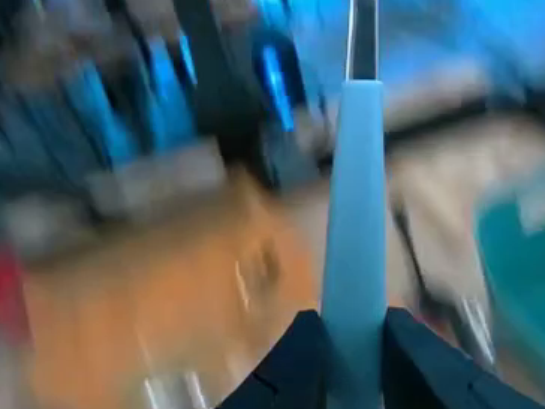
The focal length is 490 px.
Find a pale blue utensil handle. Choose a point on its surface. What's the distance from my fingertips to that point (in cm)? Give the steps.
Where the fingertips would meet: pixel (362, 337), depth ≈ 10.9 cm
Pale blue utensil handle: pixel (354, 198), depth ≈ 9.6 cm
Ahead = object depth - fingertip depth = 9.6 - 10.9 = -1.3 cm
Right of the fingertips ≈ -0.3 cm
Down from the fingertips ≈ -2.9 cm
Total distance = sqrt(ahead^2 + right^2 + down^2) = sqrt((-1.3)^2 + (-0.3)^2 + (-2.9)^2) = 3.2 cm
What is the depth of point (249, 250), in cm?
55.9
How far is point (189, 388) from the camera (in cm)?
43.4
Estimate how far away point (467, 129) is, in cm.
65.6
